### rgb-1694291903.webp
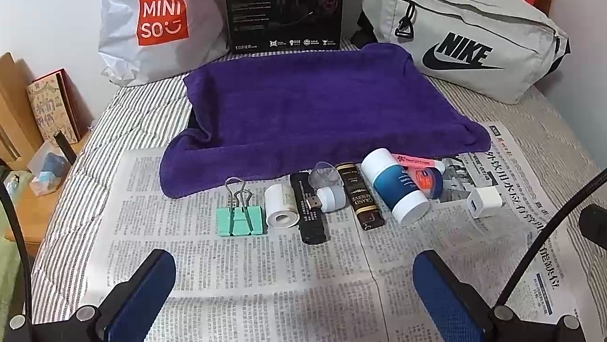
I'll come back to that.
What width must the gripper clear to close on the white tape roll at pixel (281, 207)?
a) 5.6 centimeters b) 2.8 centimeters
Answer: b)
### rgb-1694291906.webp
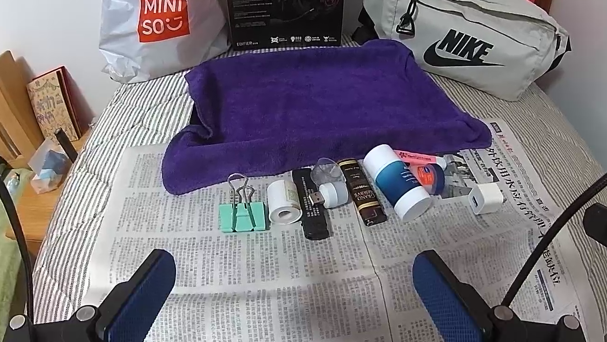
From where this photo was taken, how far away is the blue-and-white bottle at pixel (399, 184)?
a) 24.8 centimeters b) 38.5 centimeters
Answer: a)
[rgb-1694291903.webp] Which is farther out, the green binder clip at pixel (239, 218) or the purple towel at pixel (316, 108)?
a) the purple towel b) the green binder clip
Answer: a)
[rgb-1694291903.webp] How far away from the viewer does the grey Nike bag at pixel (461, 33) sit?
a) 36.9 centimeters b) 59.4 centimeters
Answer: a)
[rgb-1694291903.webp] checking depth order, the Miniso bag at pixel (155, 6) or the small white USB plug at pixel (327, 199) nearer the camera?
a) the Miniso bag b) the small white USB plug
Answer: b)
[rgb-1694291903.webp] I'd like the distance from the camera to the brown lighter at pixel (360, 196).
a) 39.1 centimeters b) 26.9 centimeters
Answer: b)
